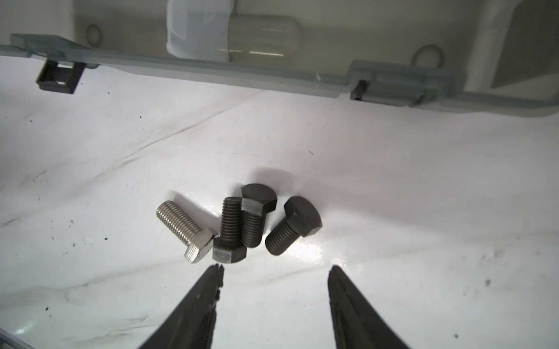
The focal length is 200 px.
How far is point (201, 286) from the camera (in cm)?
7.7
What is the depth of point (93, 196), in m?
0.186
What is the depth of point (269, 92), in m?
0.133
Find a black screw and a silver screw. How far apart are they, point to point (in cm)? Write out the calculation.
Black screw: at (301, 223), depth: about 11.8 cm
Silver screw: at (195, 236), depth: about 14.5 cm
Gap across the image: about 7.7 cm
Depth gap = 14.5 - 11.8 = 2.7 cm
Distance = sqrt(gap across the image^2 + depth gap^2) = sqrt(7.7^2 + 2.7^2) = 8.2 cm
